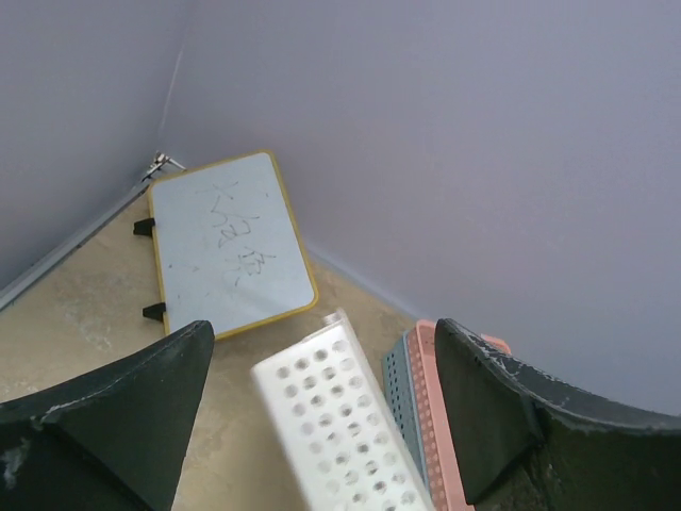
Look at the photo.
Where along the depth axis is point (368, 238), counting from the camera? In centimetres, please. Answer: 76.5
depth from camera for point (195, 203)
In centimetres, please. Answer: 64.8
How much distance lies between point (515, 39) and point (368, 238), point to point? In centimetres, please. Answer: 38.6
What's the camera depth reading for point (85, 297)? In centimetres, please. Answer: 55.0
